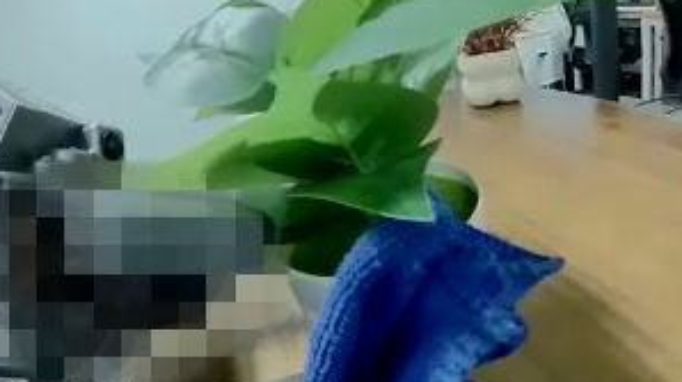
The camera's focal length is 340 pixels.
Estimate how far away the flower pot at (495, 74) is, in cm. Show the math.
True size ≈ 9.7 cm
Edge pixels: (460, 82), (521, 74)
Apparent size = √((521 - 460)² + (82 - 74)²) = 62 px
Depth = focal length · true size / apparent size = 340 · 9.7 / 62 = 53.2 cm
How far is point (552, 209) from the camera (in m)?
0.261
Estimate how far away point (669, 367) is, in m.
0.132
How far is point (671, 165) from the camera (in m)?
0.270
